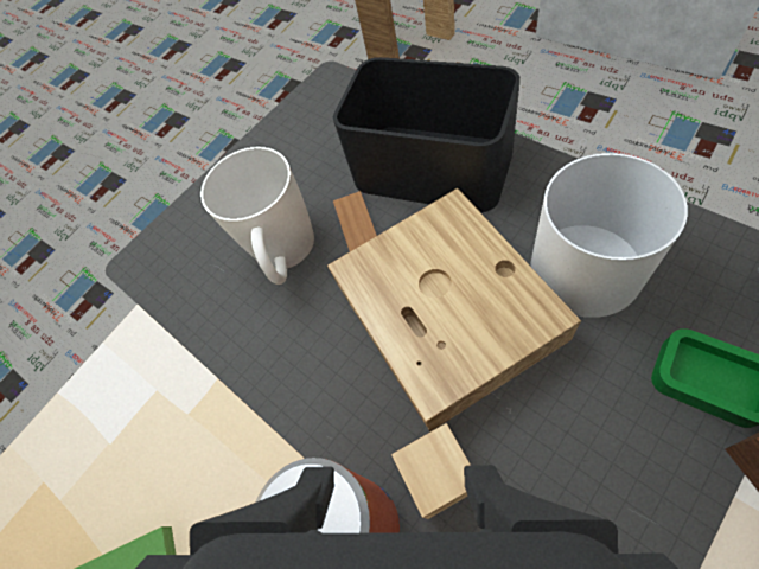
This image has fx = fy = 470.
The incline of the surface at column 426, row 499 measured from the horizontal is 0°.
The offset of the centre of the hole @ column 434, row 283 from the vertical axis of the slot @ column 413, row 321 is 3.8 cm.
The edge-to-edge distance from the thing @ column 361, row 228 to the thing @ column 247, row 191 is 2.9 cm.
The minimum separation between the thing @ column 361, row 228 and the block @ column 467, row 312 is 0.5 cm.
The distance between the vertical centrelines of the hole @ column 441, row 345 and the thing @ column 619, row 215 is 15.1 cm.
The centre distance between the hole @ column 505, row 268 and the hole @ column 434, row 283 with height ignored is 5.9 cm.
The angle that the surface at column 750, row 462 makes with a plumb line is 0°.
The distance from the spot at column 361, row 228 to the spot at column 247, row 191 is 11.8 cm.
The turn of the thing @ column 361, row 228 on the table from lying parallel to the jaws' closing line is 73°.
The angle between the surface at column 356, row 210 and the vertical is 90°.
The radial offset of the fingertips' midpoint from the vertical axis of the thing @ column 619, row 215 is 23.7 cm.
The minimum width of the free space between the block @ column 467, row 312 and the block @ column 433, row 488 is 0.9 cm.
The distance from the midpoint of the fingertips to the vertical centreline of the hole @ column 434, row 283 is 16.8 cm.
